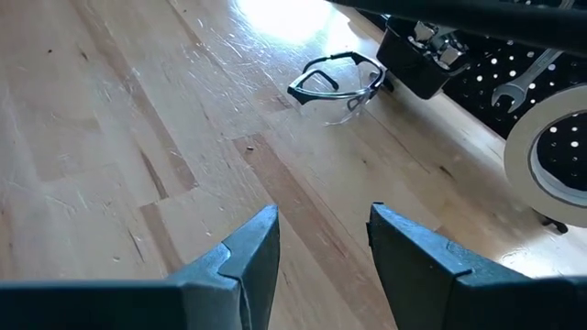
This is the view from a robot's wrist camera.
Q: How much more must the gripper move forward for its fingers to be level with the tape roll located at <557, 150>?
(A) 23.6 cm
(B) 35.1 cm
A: A
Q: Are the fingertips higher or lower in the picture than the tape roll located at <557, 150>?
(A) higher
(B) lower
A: B
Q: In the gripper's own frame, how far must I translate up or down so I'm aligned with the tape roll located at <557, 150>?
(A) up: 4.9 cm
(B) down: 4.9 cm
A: B
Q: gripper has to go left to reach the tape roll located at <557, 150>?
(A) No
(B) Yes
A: A
